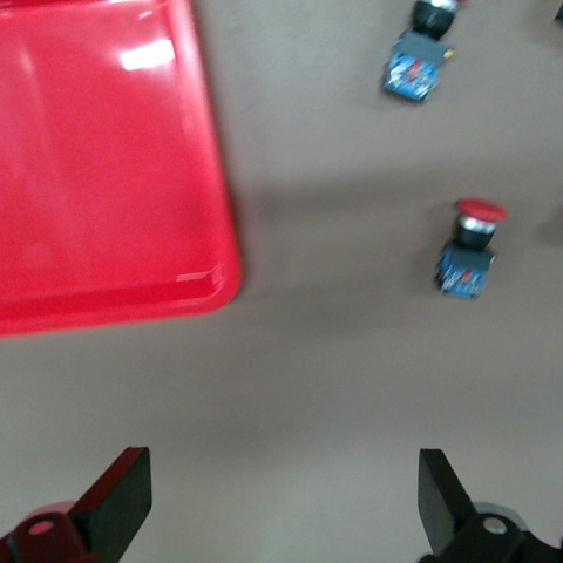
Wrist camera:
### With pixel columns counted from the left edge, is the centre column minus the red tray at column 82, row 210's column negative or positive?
positive

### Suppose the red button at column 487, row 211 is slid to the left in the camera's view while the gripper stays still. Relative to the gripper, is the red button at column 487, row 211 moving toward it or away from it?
toward it

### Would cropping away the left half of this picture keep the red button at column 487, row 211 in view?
yes

